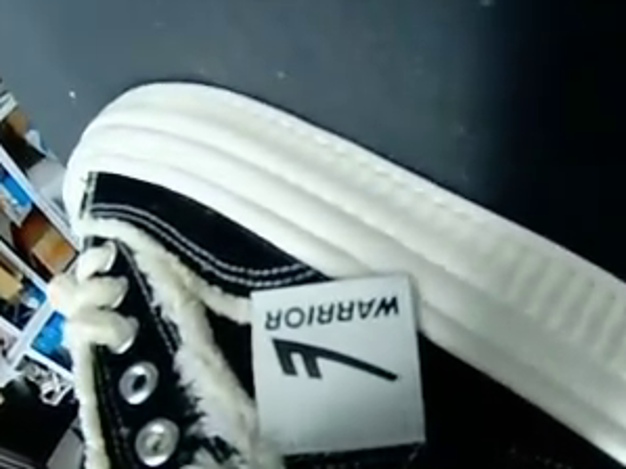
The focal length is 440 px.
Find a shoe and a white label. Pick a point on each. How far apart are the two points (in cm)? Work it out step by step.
Shoe: at (208, 197), depth ≈ 10.9 cm
White label: at (333, 344), depth ≈ 8.9 cm
Offset across the image ≈ 5.0 cm
Depth offset = 10.9 - 8.9 = 2.0 cm
Distance = √(offset across the image² + depth offset²) = √(5.0² + 2.0²) = 5.4 cm
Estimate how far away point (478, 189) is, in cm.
9.5
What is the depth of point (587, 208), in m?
0.079
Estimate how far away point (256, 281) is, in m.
0.102
